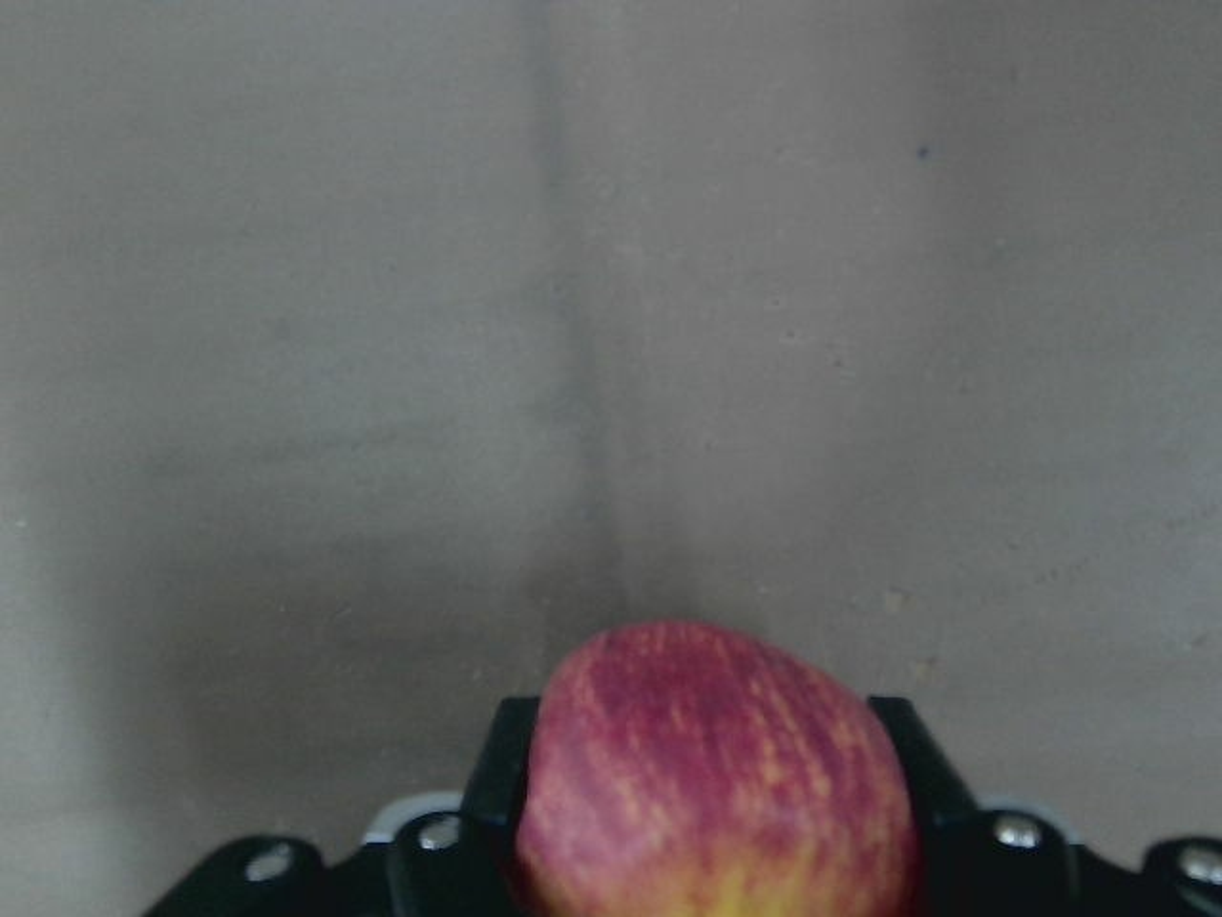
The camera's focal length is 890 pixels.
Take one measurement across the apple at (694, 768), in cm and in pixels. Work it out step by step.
Physical size ≈ 4.7 cm
Endpoints: (529, 768), (900, 768)
Size in the image = 900 - 529 = 371 px
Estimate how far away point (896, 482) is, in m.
0.148
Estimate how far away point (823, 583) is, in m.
0.150
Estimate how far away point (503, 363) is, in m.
0.145
